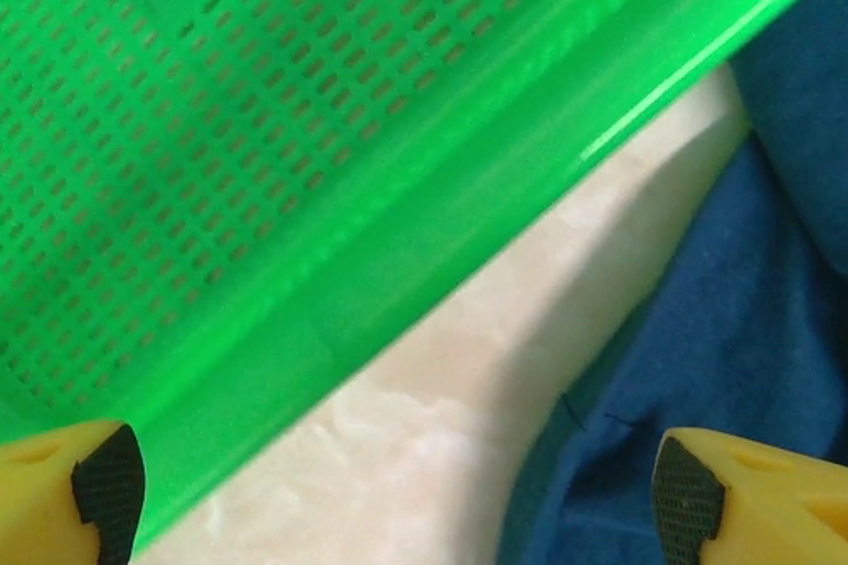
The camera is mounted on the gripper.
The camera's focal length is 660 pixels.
forward gap from fingertips along the approach axis to the basket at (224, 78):
14.6 cm.
the blue cloth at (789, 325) distance from fingertips:
13.7 cm.
the basket offset left or right of the fingertips:
Left: 5.7 cm.
the basket vertical alignment error from the gripper's centerline, hand camera:
Up: 1.8 cm.
